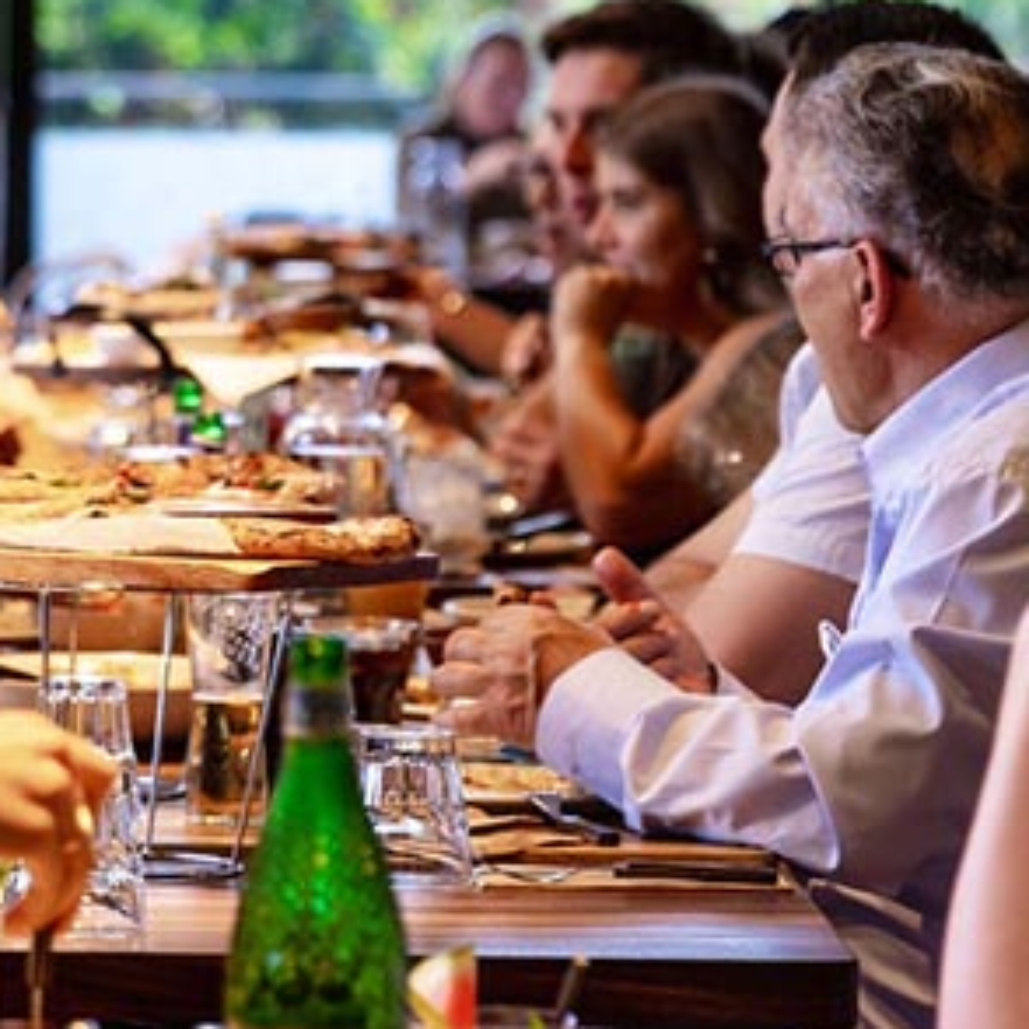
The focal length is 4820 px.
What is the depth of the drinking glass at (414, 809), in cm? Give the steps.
Edge pixels: (406, 723), (422, 873)
Actual size ≈ 10.9 cm
Apparent size = √((422 − 406)² + (873 − 723)²) = 151 px
Depth = focal length × actual size ÷ apparent size = 4820 × 10.9 ÷ 151 = 347.9 cm
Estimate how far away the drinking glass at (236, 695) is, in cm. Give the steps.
Edge pixels: (234, 593), (234, 821)
Actual size ≈ 18.3 cm
Apparent size = 821 − 593 = 228 px
Depth = focal length × actual size ÷ apparent size = 4820 × 18.3 ÷ 228 = 386.9 cm
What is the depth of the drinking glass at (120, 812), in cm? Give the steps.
Edge pixels: (79, 673), (109, 913)
Actual size ≈ 17.2 cm
Apparent size = √((109 − 79)² + (913 − 673)²) = 242 px
Depth = focal length × actual size ÷ apparent size = 4820 × 17.2 ÷ 242 = 342.6 cm
